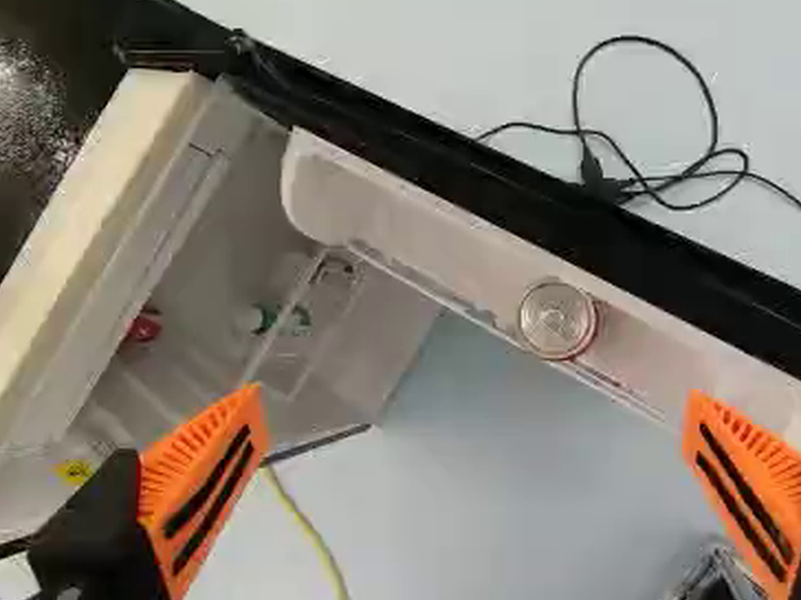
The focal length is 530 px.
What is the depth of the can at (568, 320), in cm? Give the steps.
Physical size ≈ 5.2 cm
Edge pixels: (518, 320), (597, 320)
Size in pixels = 597 - 518 = 79 px
Distance = focal length · physical size / size in pixels = 530 · 5.2 / 79 = 34.9 cm
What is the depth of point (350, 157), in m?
0.340
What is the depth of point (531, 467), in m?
1.038
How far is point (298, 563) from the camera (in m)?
1.124
